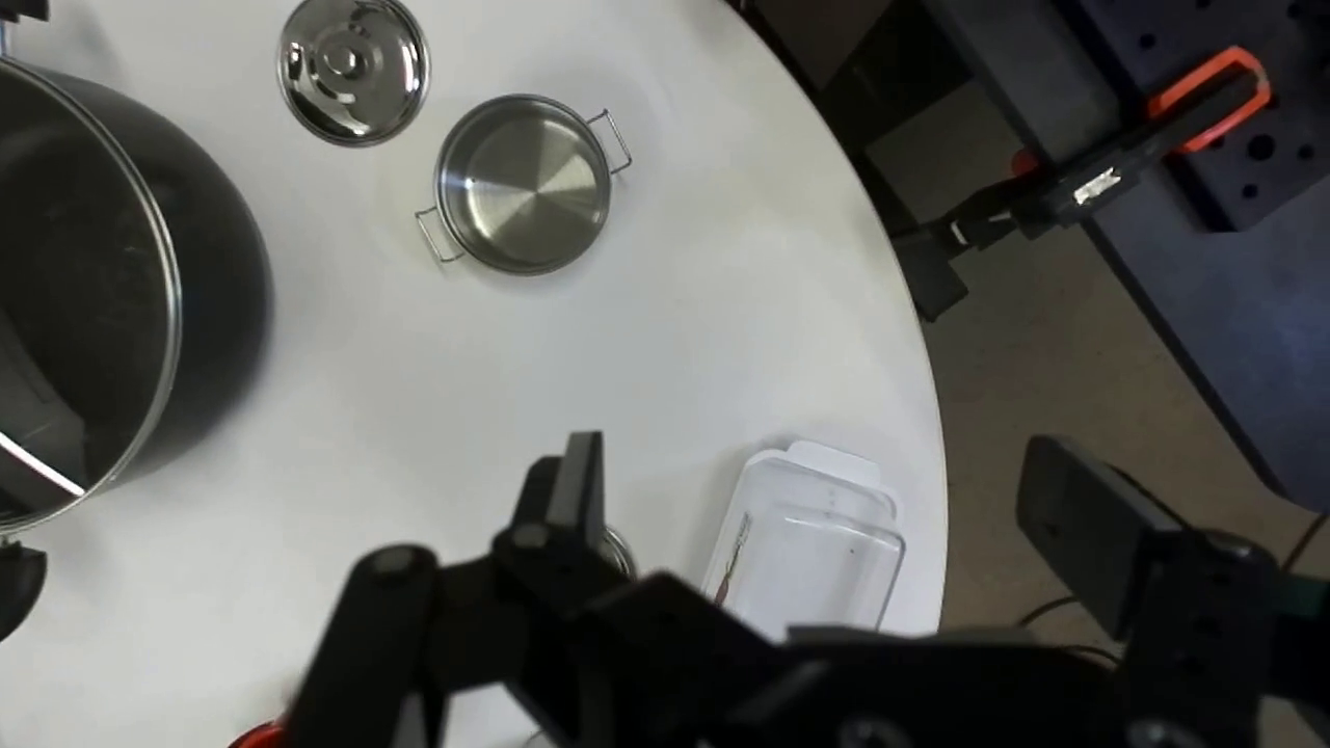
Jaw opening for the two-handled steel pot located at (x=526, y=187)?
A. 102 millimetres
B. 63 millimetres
A
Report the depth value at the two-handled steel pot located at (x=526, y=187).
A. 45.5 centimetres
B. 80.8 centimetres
A
